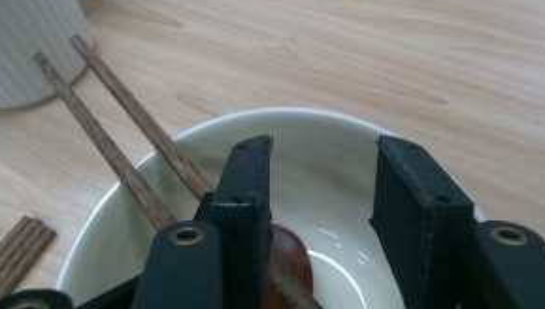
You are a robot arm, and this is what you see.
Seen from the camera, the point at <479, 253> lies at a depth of 7 cm.
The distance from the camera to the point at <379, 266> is 17 cm.
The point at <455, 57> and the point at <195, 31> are 17 cm apart.
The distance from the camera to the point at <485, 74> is 23 cm.
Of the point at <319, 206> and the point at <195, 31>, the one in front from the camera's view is the point at <319, 206>.
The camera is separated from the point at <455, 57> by 24 cm.
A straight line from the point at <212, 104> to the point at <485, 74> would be 16 cm long.
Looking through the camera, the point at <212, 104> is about 23 cm away.
